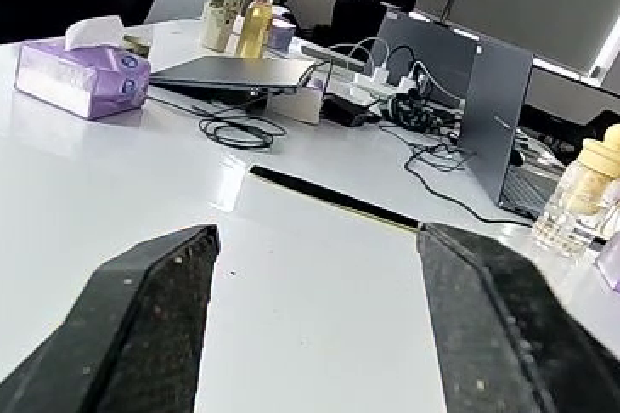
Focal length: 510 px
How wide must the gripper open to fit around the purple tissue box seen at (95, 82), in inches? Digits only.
2.9
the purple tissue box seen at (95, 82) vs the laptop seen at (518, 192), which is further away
laptop
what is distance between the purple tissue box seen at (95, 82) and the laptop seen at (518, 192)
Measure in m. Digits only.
0.697
